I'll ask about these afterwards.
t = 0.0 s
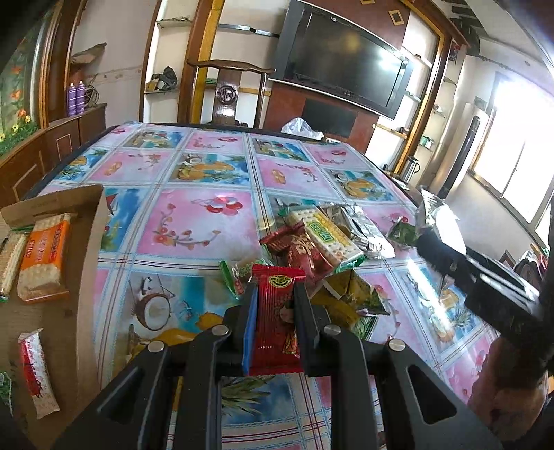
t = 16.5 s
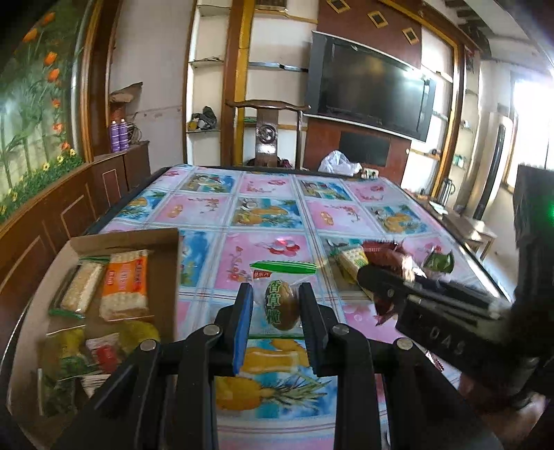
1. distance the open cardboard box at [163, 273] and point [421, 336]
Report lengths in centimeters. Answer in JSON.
{"value_cm": 27.0}
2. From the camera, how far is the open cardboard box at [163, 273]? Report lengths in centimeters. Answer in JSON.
{"value_cm": 24.2}
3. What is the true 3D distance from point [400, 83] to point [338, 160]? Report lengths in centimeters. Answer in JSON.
{"value_cm": 92.1}
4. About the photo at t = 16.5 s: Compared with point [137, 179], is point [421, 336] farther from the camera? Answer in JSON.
{"value": false}
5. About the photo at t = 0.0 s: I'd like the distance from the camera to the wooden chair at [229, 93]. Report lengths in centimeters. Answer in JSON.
{"value_cm": 90.5}
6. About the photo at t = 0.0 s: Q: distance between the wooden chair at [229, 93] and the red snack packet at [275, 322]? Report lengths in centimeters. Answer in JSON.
{"value_cm": 113.0}
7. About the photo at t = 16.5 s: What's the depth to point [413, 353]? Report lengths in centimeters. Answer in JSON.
{"value_cm": 5.5}
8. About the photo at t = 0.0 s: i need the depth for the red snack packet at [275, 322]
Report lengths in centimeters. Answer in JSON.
{"value_cm": 10.5}
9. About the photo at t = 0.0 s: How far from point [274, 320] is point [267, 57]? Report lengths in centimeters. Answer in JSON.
{"value_cm": 167.0}
